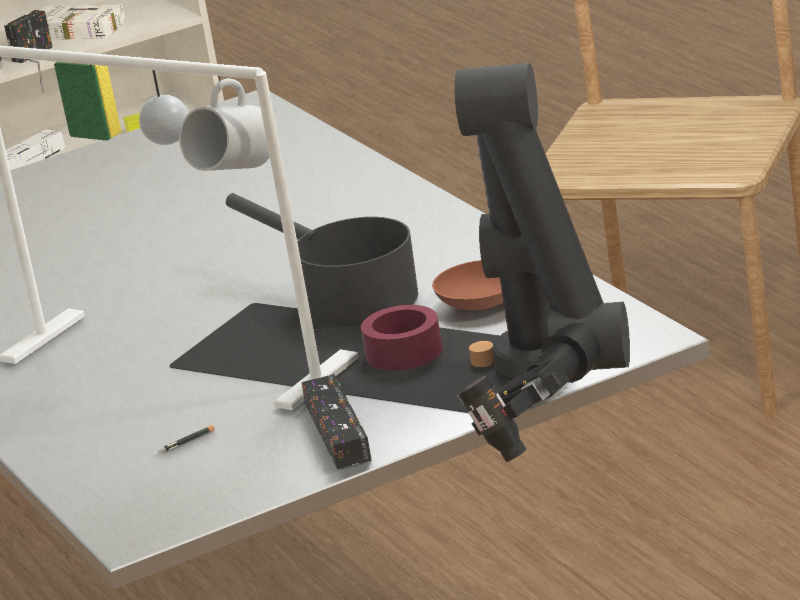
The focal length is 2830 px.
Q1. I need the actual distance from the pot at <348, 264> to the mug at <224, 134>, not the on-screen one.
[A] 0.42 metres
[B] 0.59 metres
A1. [A]

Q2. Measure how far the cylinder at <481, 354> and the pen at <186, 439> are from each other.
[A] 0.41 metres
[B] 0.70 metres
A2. [A]

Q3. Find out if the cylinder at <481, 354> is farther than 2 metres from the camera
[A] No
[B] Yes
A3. [B]

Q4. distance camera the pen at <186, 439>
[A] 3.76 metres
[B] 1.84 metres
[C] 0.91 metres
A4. [A]

